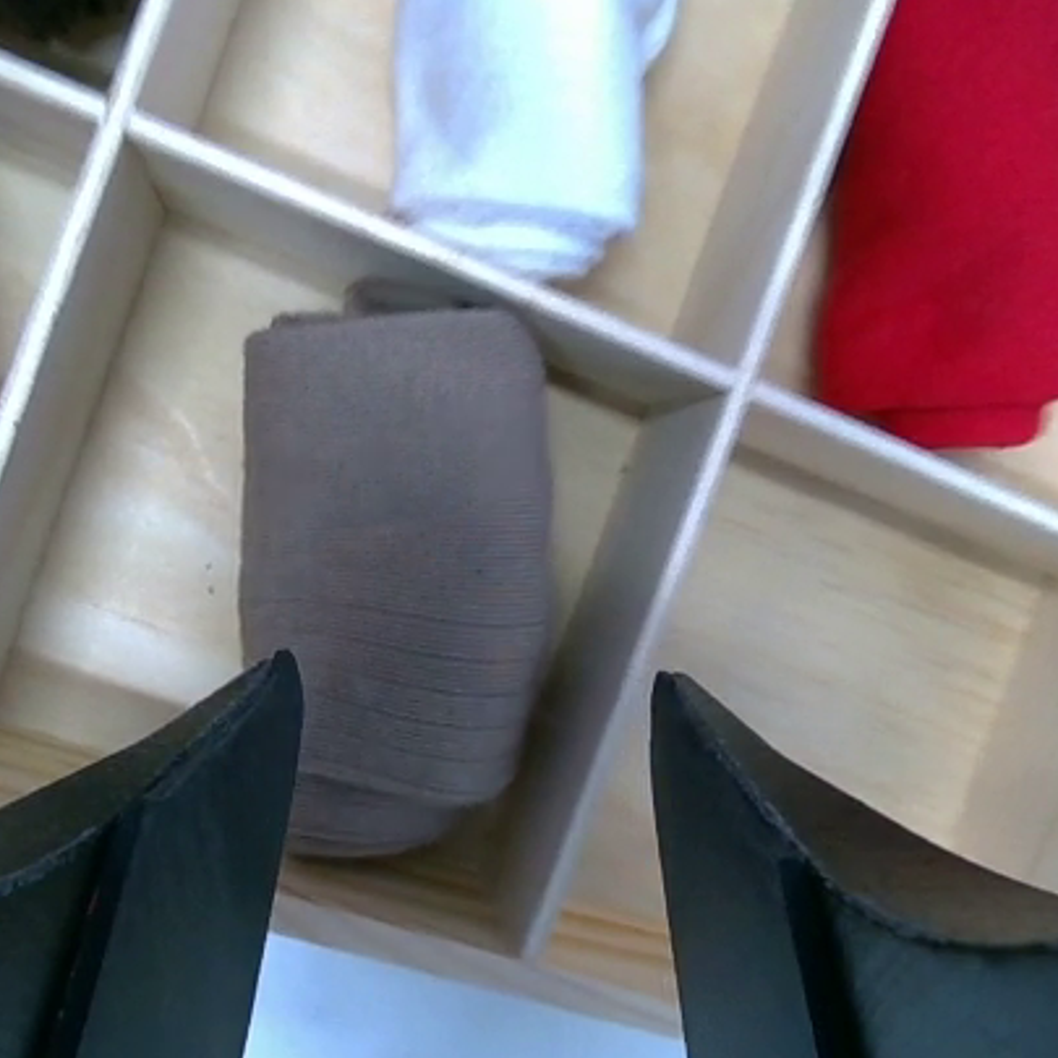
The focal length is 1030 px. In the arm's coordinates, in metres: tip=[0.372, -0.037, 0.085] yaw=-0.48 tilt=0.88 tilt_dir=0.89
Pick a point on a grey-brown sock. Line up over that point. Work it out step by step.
Grey-brown sock: at (395, 515)
Spot straight below the gripper: (450, 671)
Gap right in the image ≈ -0.010 m
Gap up in the image ≈ 0.025 m
Image right, in the arm's axes = (cos(yaw), sin(yaw)) = (cos(-0.48), sin(-0.48)) = (0.887, -0.462)
Image up, in the arm's axes = (-sin(yaw), cos(yaw)) = (0.462, 0.887)
Move = gap right × image right + gap up × image up = -0.010 × (0.887, -0.462) + 0.025 × (0.462, 0.887) = (0.003, 0.027) m
New position = tip + move = (0.372, -0.037) + (0.003, 0.027) = (0.375, -0.010) m
Distance to move = √(0.003² + 0.027²) = 0.027 m
Lined up to begin with (within 0.02 m)? 0.027 ≥ 0.02, so no
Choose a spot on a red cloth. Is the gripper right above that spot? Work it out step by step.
Red cloth: at (946, 333)
Spot straight below the gripper: (450, 671)
Gap right in the image ≈ 0.097 m
Gap up in the image ≈ 0.063 m
Image right, in the arm's axes = (cos(yaw), sin(yaw)) = (cos(-0.48), sin(-0.48)) = (0.887, -0.462)
Image up, in the arm's axes = (-sin(yaw), cos(yaw)) = (0.462, 0.887)
Move = gap right × image right + gap up × image up = 0.097 × (0.887, -0.462) + 0.063 × (0.462, 0.887) = (0.115, 0.011) m
New position = tip + move = (0.372, -0.037) + (0.115, 0.011) = (0.487, -0.026) m
Distance to move = √(0.115² + 0.011²) = 0.116 m
Lined up (within 0.02 m)? 0.116 ≥ 0.02, so no
